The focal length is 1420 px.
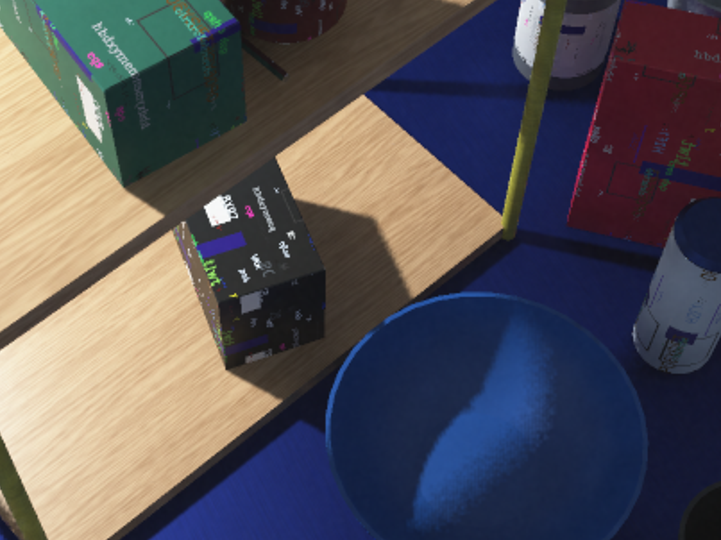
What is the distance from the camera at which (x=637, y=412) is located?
0.849 m

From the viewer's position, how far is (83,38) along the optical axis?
1.988 feet

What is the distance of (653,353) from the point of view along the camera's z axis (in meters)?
0.916

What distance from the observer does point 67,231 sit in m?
0.638

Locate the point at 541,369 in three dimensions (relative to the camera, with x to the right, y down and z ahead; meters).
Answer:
(0.115, 0.063, 0.904)

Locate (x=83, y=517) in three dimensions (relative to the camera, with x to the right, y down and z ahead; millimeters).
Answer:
(-168, 150, 853)

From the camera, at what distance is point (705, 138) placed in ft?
2.875

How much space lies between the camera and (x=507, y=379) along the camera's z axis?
2.988 feet

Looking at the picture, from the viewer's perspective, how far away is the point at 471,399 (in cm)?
91.1

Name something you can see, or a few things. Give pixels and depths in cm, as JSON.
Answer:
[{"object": "box", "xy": [254, 269], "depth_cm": 84.9}]

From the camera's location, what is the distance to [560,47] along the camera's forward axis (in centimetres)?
101.4
